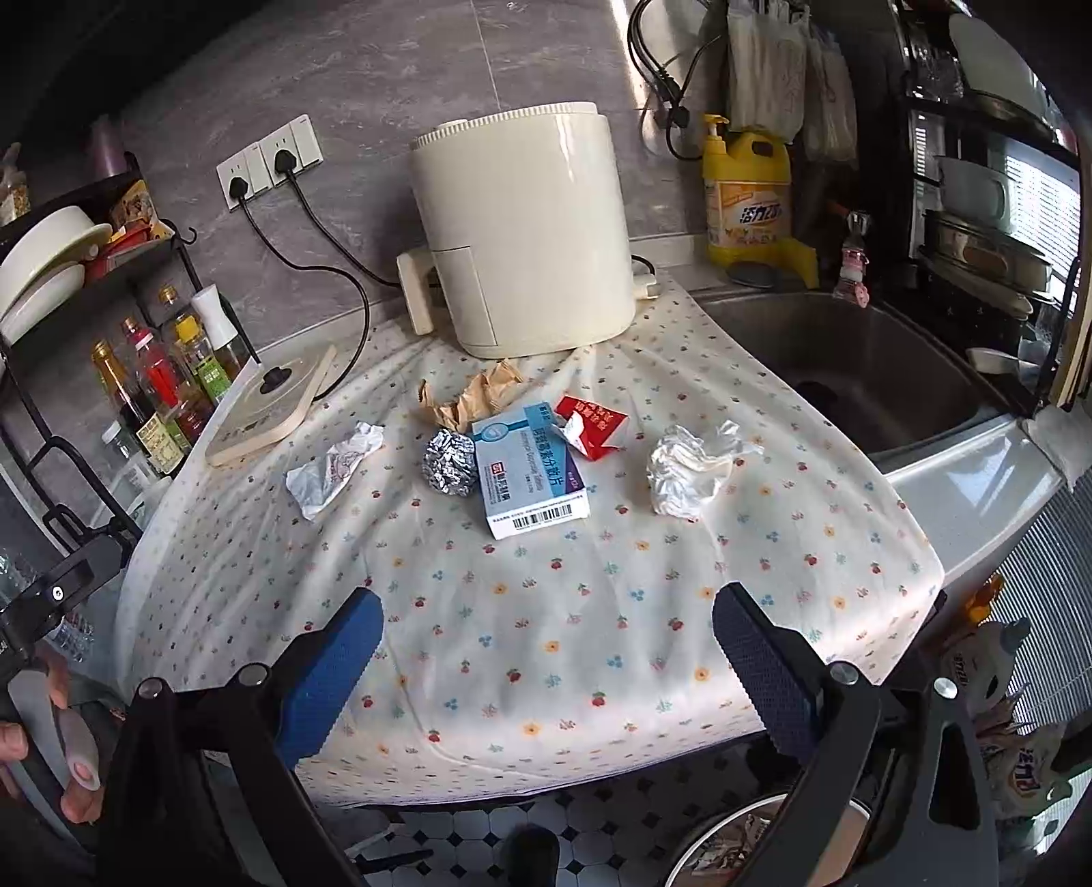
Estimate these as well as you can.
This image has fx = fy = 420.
In this photo, the way the yellow detergent bottle must go, left or right, to reach the floral cloth located at (x=547, y=657) is left.
If the yellow detergent bottle were picked up and set down at the cream air fryer, it would have traveled across the image to the left.
Vertical direction in the photo, the floral cloth located at (x=547, y=657) to the yellow detergent bottle: up.
The vertical direction in the picture that takes the yellow detergent bottle to the box located at (x=532, y=484) is down.
toward the floral cloth located at (x=547, y=657), the camera-relative depth direction for the yellow detergent bottle: closer
The way the cream air fryer must go, vertically in the frame, to land at the floral cloth located at (x=547, y=657) is down.
In terms of distance from the viewer, the yellow detergent bottle is, compared with the box located at (x=532, y=484), farther.
